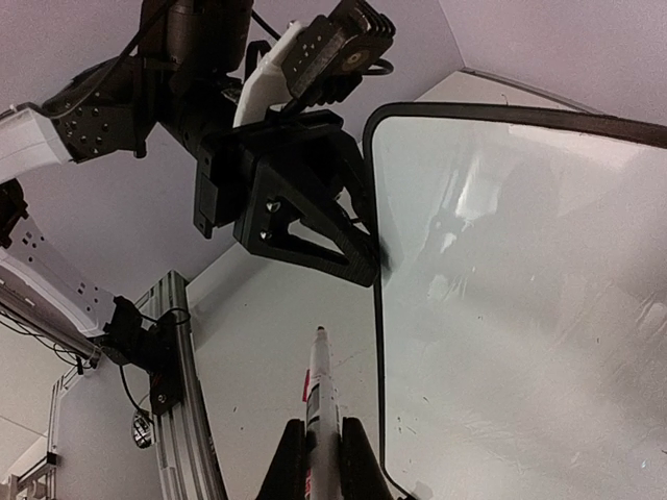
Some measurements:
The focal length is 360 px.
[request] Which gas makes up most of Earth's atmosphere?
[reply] Nitrogen makes up most of Earth's atmosphere.
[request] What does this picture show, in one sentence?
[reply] A gripper holds a marker-like white object at the bottom of the view, while a black robot arm reaches toward the edge of a white board with a dark frame.
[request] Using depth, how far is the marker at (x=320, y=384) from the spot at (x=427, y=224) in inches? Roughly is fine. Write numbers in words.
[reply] Three inches
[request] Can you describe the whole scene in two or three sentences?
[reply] A black and white robot arm extends in from the upper left, with its black gripper at the dark edge of a glossy white board on the right. At the bottom, a pair of dark gripper fingers holds a slim, mostly white object that looks like a marker. Metal rails and cables are visible on the left, and pale walls surround the workspace.
